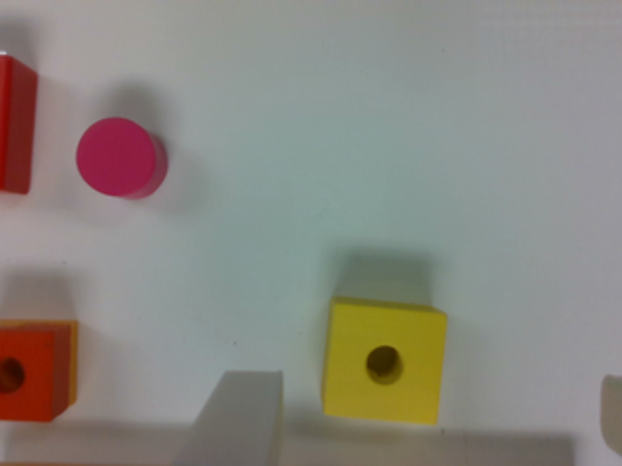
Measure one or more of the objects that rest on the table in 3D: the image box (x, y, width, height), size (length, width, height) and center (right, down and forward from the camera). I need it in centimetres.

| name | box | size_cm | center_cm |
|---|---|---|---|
| pink cylinder | [76, 118, 91, 80] | [3.4, 3.2, 2.4] | [-8.1, -3.1, 26.4] |
| yellow cube block | [323, 297, 124, 128] | [4.7, 4.7, 3.2] | [3.0, 5.3, 25.8] |

